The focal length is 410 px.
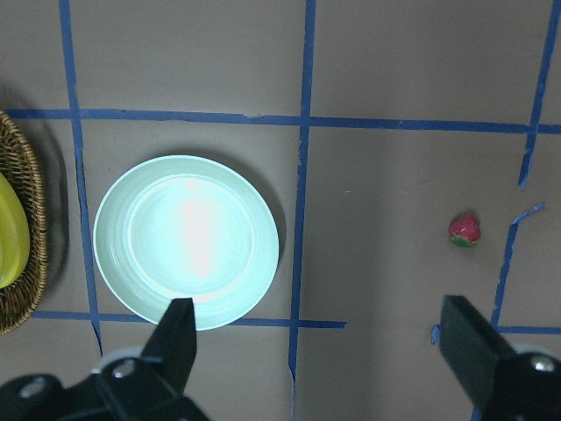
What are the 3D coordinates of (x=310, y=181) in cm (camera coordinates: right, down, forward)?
(2.5, -3.0, 44.3)

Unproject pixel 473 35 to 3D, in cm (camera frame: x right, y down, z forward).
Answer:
(18.3, -17.0, 40.1)

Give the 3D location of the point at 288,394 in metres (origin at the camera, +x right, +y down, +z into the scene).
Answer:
(0.002, 0.235, 0.520)

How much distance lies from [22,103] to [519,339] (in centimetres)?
62.0

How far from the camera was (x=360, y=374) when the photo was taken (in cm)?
51.2

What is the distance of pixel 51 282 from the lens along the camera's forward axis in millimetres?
477

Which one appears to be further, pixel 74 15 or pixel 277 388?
pixel 277 388

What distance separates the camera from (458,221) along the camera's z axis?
0.443 m

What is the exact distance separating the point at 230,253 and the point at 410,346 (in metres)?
0.248

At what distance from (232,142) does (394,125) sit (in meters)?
0.169

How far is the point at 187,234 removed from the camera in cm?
45.3

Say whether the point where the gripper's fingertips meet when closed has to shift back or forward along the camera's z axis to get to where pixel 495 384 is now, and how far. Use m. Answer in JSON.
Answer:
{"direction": "back", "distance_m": 0.052}

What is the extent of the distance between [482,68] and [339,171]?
0.174 metres

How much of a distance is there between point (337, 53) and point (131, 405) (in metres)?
0.386

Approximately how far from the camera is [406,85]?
0.415 m

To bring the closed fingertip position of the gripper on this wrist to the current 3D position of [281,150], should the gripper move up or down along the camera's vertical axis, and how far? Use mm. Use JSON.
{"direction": "up", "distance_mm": 100}

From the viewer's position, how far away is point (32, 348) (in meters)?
0.502

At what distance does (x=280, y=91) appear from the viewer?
0.417m

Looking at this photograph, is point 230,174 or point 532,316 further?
point 532,316

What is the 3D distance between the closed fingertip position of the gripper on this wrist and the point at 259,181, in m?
0.295

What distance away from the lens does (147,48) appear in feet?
1.332

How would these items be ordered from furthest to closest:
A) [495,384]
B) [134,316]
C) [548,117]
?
[134,316], [548,117], [495,384]

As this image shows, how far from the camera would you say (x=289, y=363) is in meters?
0.507

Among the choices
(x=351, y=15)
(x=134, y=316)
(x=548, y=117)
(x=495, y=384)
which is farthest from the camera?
(x=134, y=316)

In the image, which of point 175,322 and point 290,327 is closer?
point 175,322

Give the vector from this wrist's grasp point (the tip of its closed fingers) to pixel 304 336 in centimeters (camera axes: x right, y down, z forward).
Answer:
(0.9, 11.6, 33.7)

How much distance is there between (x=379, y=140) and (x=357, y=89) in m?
0.057
